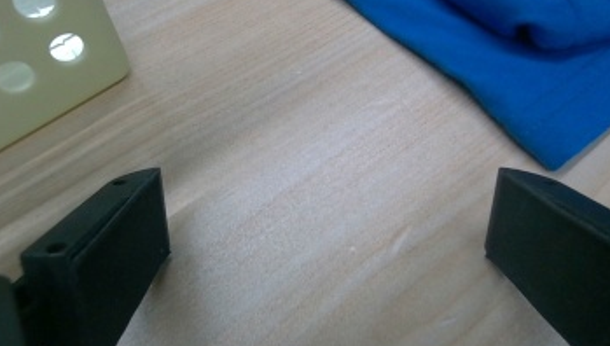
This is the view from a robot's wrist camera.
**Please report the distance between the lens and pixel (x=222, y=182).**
10.9 centimetres

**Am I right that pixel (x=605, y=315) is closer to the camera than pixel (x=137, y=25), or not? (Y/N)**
Y

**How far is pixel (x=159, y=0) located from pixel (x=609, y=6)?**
16.7 centimetres

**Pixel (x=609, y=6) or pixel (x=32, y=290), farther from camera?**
pixel (x=609, y=6)

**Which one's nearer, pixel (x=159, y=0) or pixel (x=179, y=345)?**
pixel (x=179, y=345)

